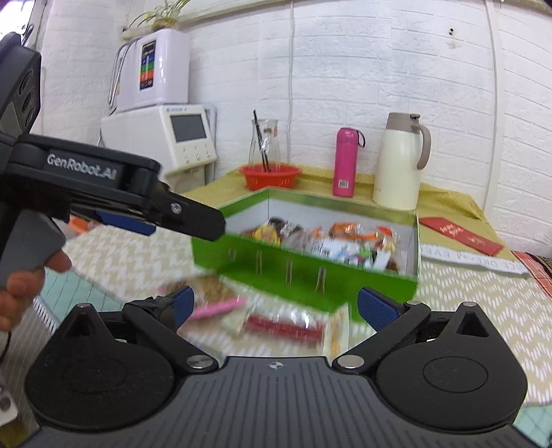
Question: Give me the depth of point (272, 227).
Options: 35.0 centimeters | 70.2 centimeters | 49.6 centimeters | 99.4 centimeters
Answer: 35.0 centimeters

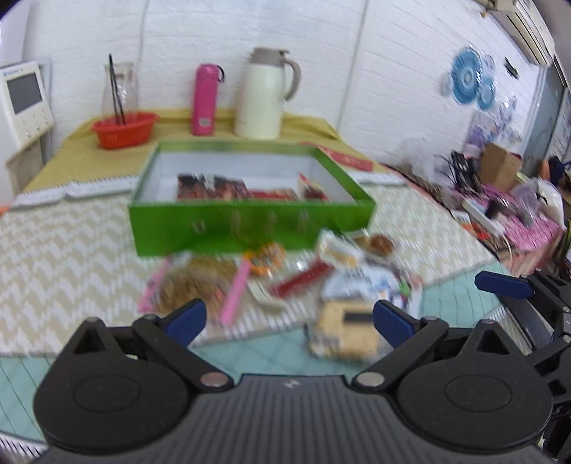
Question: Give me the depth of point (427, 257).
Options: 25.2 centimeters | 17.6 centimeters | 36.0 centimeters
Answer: 36.0 centimeters

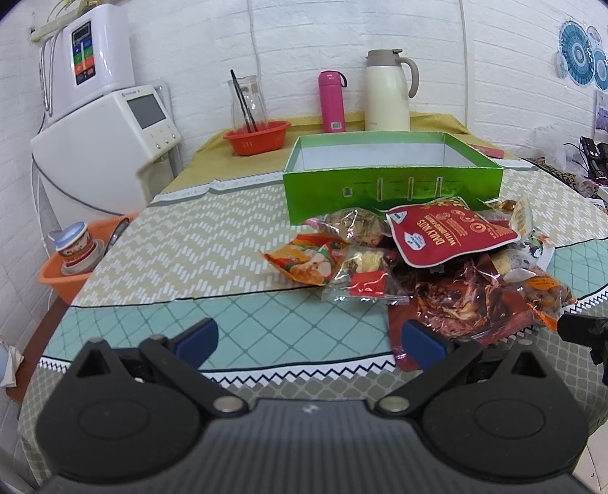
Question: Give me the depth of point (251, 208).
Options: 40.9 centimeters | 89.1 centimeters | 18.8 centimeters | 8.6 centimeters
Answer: 40.9 centimeters

